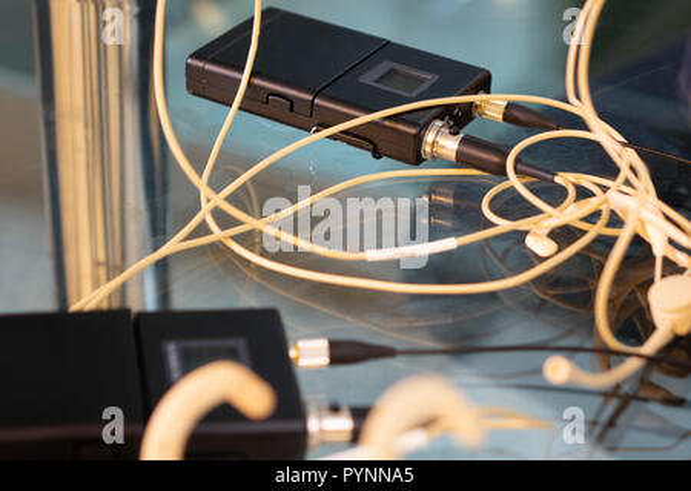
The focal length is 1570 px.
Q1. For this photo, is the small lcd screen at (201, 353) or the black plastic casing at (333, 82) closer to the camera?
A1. The small lcd screen

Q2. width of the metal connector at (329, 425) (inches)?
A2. About 0.4in

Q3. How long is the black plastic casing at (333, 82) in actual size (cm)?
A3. About 8.9cm

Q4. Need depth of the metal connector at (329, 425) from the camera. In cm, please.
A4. About 35.7cm

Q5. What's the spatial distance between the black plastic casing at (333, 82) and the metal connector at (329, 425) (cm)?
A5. About 13.7cm

